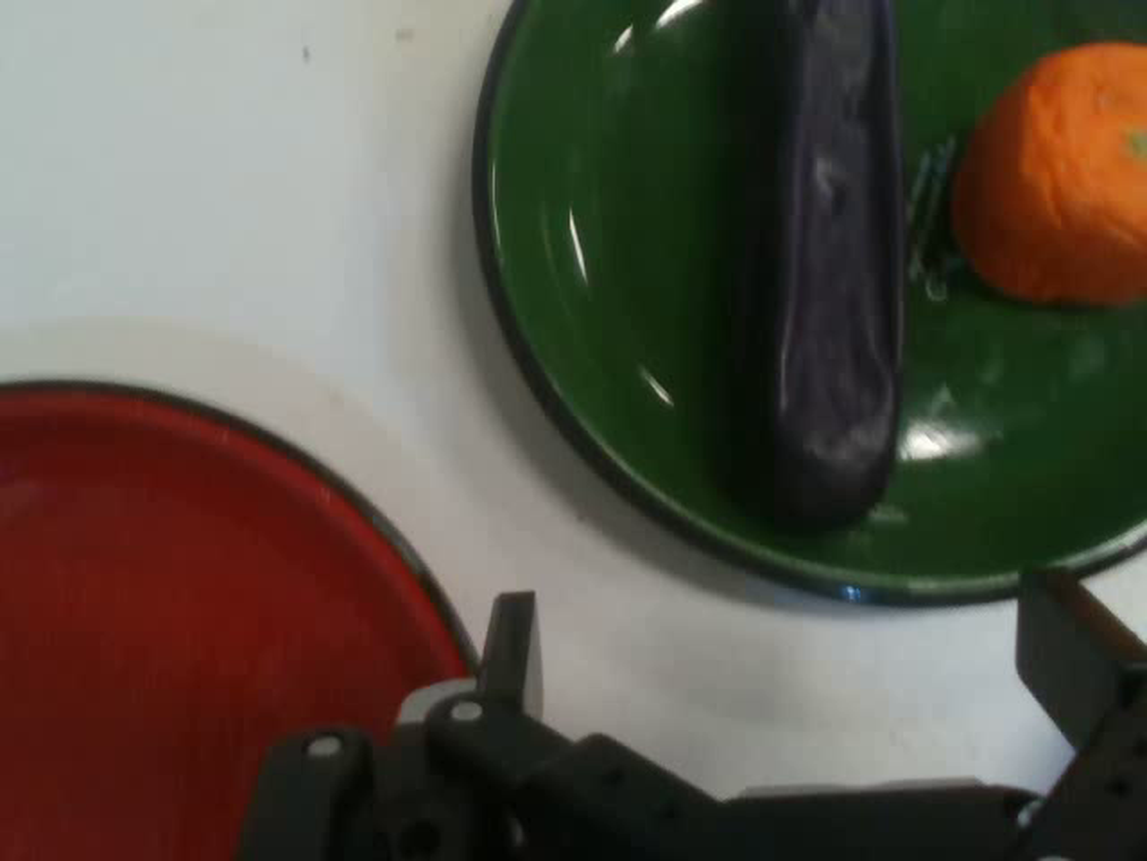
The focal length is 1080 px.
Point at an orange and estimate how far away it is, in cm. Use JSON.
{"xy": [1058, 171], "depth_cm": 26.3}
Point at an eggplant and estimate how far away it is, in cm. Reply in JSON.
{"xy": [825, 269], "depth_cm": 26.7}
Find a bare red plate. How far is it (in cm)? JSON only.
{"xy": [181, 612], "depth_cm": 28.8}
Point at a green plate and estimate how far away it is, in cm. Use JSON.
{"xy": [592, 269], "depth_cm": 30.1}
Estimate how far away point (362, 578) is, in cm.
27.1
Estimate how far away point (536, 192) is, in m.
0.293
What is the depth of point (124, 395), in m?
0.276
